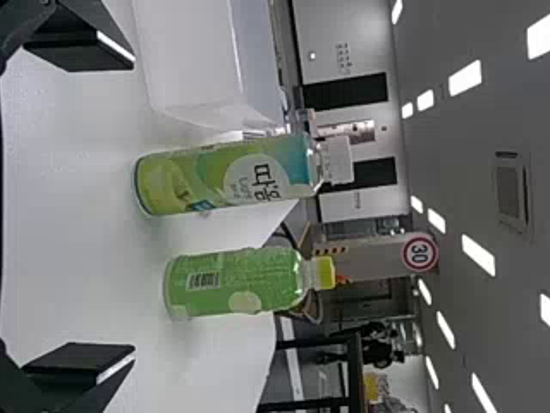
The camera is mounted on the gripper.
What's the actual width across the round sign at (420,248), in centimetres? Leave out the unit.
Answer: 44.8
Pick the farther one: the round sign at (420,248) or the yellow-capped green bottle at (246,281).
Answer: round sign
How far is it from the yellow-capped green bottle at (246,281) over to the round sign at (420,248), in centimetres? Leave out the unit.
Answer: 469.4
